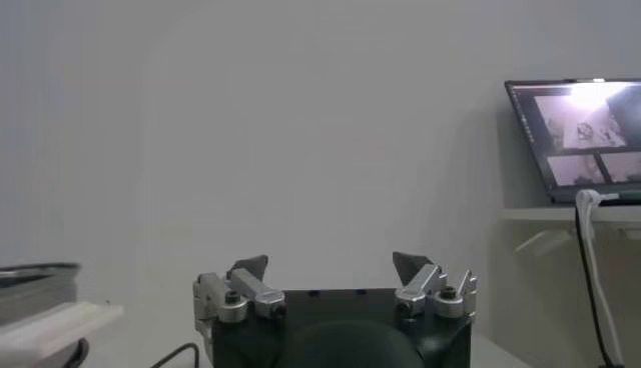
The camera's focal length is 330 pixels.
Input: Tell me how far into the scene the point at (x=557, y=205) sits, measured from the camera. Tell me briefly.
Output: Its depth is about 560 mm.
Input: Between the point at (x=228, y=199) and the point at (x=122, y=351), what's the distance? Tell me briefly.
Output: It comes to 311 mm.
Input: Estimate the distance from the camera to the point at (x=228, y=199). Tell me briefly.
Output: The camera is 576 mm from the point at (x=228, y=199).
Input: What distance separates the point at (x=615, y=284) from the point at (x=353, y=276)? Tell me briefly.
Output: Just about 475 mm.
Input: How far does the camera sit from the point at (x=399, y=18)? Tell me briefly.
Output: That's 637 mm.
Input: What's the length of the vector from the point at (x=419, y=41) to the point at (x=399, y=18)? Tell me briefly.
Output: I'd say 59 mm.
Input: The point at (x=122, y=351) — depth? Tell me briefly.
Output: 551 mm.
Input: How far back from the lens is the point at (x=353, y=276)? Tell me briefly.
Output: Close to 607 mm.
